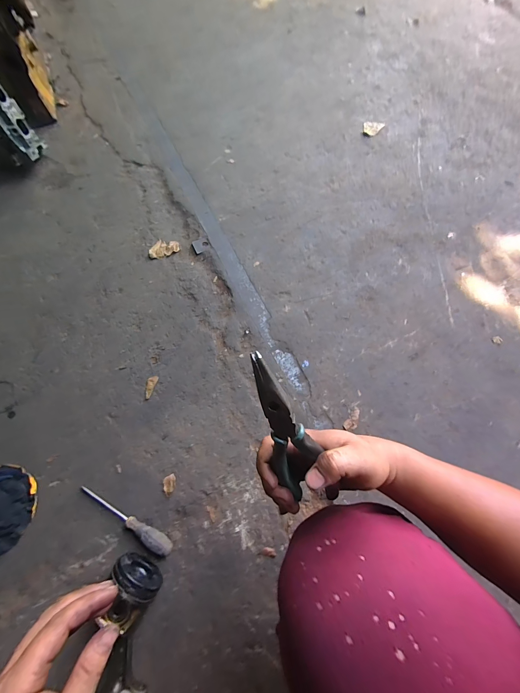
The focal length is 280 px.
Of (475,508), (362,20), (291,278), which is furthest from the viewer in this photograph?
(362,20)

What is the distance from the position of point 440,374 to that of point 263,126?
110.2 centimetres

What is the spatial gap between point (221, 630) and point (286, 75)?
190.6 cm

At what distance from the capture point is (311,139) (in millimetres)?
1083

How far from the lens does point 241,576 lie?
0.569m

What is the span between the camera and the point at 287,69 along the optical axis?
128.3 centimetres

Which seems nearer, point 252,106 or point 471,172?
point 471,172

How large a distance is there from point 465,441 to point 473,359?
211 millimetres

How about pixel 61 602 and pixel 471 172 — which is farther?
pixel 471 172

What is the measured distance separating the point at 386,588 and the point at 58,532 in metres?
0.690

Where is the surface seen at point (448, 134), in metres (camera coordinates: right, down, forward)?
(0.735, -0.827, 1.111)

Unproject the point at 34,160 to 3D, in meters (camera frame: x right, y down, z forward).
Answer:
(-0.796, -0.657, 1.005)

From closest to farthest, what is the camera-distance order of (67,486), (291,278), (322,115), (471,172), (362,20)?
(67,486) < (291,278) < (471,172) < (322,115) < (362,20)

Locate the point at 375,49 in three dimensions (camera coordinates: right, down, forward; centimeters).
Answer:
(55.8, -144.2, 137.8)

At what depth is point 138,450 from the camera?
65.6cm

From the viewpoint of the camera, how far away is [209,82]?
1.201 meters

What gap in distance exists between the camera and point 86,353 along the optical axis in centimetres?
75.5

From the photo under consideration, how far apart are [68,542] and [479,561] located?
2.409ft

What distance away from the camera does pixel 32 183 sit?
100.0 cm

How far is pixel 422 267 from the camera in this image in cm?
84.5

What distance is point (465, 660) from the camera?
0.662ft

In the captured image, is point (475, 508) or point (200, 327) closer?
point (475, 508)

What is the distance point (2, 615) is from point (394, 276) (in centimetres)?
120.5
